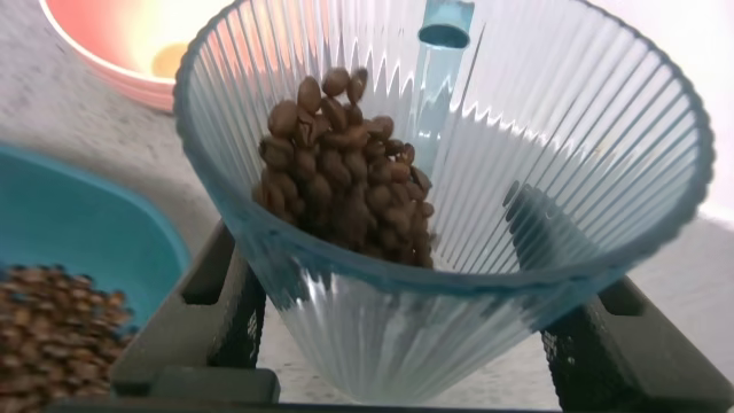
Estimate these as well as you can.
Input: The spot at pixel (656,297) is how far from the camera?
(A) 71.8 cm
(B) 37.4 cm
Output: B
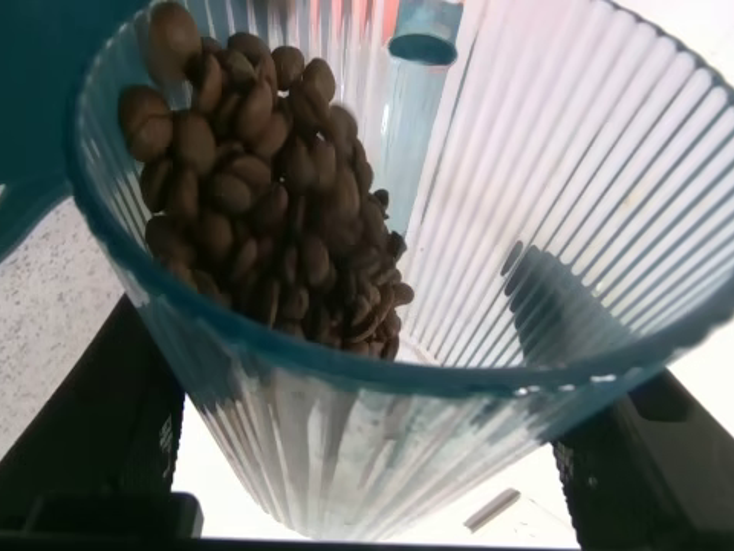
Input: The spot at pixel (3,204) is how far from the camera?
(A) 86.7 cm
(B) 10.0 cm
(C) 42.3 cm
(D) 20.6 cm
Output: B
